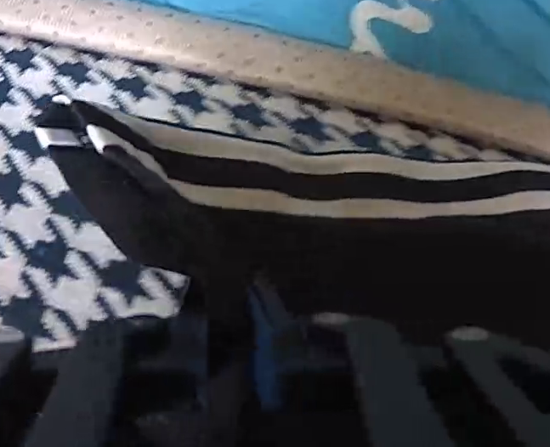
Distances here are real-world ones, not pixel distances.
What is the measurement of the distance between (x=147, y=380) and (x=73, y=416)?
2.0 cm

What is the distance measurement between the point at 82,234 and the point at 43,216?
0.048 ft

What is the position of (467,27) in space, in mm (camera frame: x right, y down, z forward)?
(91, -89, 276)

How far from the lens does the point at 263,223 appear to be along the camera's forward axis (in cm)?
20.2

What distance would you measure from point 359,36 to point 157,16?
92 millimetres

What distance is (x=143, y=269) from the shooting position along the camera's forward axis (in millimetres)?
189

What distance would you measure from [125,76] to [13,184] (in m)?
0.07

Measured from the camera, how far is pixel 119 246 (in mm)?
191

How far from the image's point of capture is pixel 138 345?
3.78 inches

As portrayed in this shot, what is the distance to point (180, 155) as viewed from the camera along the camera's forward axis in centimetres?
21.7

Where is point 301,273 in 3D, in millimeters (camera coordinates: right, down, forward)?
(8, 15, 190)

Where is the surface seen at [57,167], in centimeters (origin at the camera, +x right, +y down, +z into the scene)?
(-7.3, -1.8, 20.5)

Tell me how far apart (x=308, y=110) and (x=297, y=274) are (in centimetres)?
9.0

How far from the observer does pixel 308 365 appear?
0.311 ft

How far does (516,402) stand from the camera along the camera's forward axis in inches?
3.02

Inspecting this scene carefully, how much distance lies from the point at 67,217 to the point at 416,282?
0.369 ft

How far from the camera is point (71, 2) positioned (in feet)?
0.81

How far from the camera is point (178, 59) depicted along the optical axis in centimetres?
25.2
